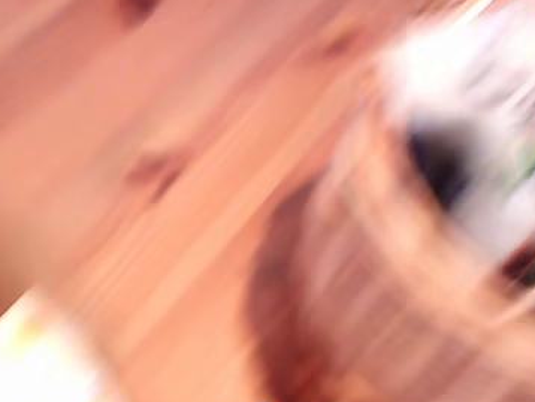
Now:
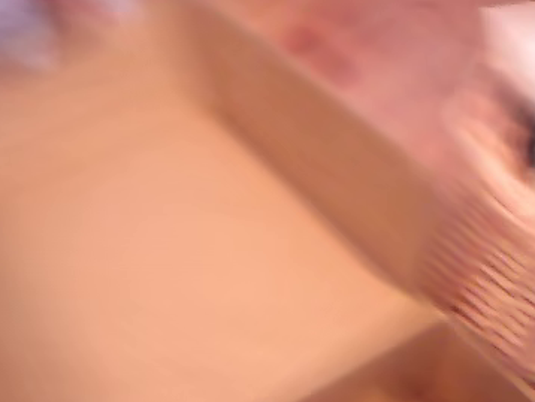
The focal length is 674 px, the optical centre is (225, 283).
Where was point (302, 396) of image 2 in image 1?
out of view
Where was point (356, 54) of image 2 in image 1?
out of view
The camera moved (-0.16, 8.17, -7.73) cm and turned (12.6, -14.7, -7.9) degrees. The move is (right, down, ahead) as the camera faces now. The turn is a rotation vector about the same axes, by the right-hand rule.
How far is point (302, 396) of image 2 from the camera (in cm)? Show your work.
In image 1: out of view, so can't triangulate
Depth ≈ 29.1 cm
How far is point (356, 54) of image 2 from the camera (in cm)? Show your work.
In image 1: out of view, so can't triangulate
Depth ≈ 55.2 cm
